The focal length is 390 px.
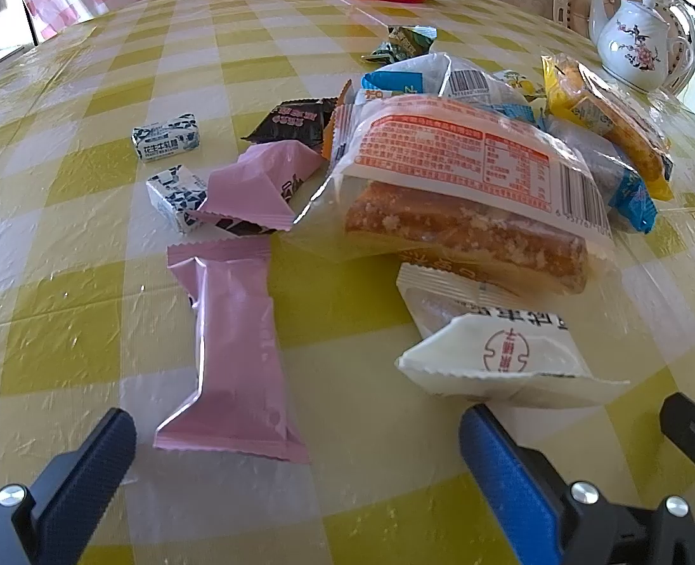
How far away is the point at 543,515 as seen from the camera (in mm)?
64

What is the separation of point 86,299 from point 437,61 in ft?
0.711

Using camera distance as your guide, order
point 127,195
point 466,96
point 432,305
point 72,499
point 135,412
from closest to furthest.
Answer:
point 72,499 < point 135,412 < point 432,305 < point 127,195 < point 466,96

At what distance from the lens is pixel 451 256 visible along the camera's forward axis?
0.432 feet

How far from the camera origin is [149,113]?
0.741ft

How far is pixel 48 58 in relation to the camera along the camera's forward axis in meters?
0.357

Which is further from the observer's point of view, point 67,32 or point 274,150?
point 67,32

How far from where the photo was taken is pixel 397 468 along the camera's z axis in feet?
0.350

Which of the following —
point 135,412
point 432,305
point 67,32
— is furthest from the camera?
point 67,32

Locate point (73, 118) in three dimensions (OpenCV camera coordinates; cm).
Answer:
(-20.4, -13.1, 22.7)

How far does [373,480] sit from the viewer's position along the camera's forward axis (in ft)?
0.340

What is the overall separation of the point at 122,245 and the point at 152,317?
4.4 cm

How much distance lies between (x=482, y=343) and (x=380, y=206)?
0.054 m

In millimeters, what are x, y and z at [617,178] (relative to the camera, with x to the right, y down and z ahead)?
(149, -58, 171)

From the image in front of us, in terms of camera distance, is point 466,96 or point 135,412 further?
point 466,96

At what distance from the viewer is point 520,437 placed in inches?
4.53

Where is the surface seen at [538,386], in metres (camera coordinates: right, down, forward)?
(0.050, 0.026, 0.091)

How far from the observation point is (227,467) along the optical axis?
0.101 metres

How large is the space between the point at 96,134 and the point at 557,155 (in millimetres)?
264

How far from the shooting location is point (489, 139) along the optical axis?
0.403ft

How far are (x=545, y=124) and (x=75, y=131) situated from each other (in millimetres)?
314

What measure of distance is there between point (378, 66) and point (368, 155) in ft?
0.746
